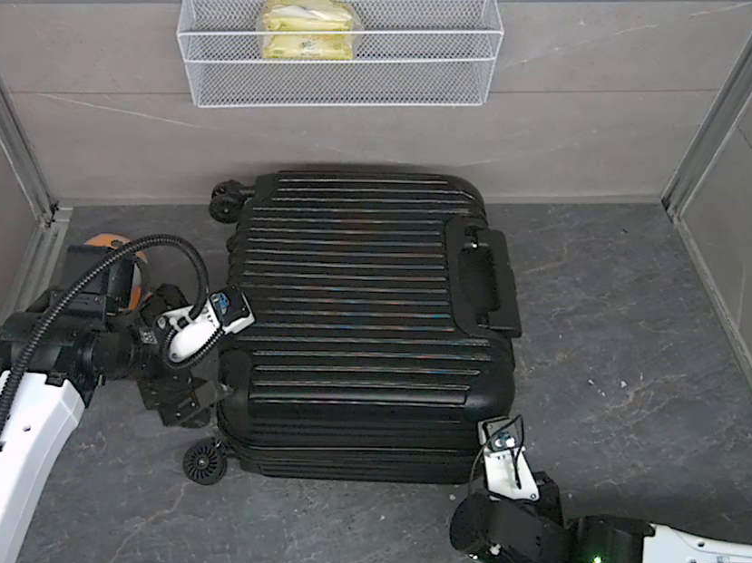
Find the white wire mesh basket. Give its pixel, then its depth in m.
(276, 46), 0.881 m
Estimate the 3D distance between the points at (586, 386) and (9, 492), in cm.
81.7
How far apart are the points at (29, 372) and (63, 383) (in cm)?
2.5
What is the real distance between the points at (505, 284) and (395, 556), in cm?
37.5
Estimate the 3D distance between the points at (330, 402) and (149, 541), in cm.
32.6
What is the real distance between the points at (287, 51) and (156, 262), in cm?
45.7
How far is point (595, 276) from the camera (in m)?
1.128
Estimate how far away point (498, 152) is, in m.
1.187
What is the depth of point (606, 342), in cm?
104.5
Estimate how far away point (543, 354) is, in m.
1.031
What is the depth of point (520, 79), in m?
1.050
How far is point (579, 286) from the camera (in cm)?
111.7
